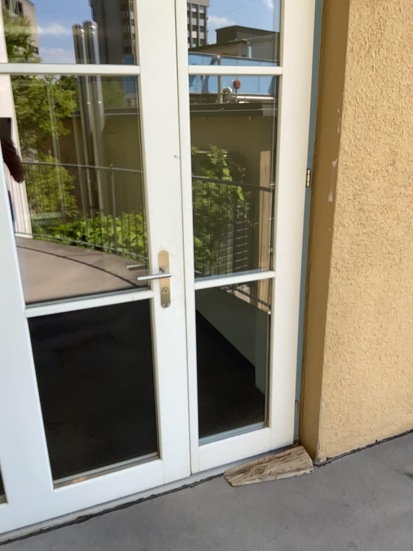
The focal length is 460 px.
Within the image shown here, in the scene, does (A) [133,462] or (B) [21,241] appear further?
(A) [133,462]

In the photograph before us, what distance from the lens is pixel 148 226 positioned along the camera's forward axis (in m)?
1.68

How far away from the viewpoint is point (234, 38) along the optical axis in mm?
2521

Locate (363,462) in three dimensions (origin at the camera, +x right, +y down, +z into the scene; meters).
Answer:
(0.74, 0.90, 2.15)

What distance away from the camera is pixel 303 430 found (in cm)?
218

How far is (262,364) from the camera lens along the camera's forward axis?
216 centimetres

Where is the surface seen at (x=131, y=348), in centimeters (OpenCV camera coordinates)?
(-51, 54, 317)

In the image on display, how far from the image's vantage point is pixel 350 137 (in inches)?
67.5

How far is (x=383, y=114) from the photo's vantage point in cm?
174

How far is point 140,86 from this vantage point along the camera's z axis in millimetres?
1529

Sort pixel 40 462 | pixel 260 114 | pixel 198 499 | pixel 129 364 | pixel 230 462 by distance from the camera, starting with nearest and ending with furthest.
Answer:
pixel 40 462 → pixel 198 499 → pixel 230 462 → pixel 260 114 → pixel 129 364

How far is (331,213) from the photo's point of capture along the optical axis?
180 centimetres

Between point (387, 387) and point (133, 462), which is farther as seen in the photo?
point (387, 387)

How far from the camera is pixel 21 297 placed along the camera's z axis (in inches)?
62.7

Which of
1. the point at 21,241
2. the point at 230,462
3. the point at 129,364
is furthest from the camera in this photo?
the point at 129,364

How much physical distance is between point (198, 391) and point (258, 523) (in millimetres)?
964

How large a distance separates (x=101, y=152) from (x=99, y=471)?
11.2ft

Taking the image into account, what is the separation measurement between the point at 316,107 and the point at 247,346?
5.44 ft

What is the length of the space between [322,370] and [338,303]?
1.06ft

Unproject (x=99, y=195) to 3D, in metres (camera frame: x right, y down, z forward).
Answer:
(-1.08, -0.75, 4.69)

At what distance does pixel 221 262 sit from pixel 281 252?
1078mm

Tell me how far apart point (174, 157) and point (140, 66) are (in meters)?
0.31

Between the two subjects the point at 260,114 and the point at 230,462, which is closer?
the point at 230,462
